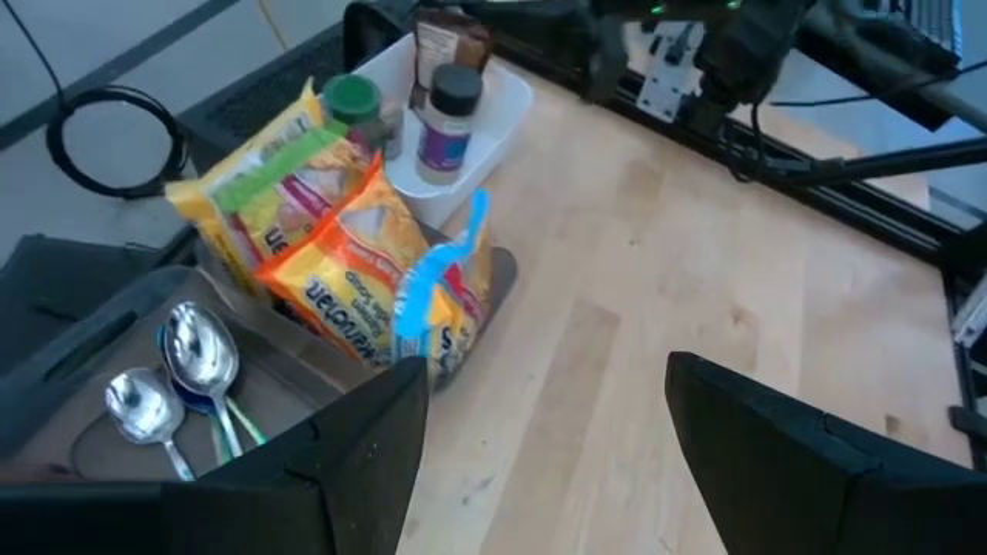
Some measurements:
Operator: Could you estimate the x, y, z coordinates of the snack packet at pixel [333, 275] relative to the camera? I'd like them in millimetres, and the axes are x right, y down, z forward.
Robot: (-106, -5, 325)
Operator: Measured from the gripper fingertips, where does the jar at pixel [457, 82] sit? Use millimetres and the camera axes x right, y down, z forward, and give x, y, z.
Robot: (-45, -190, 316)
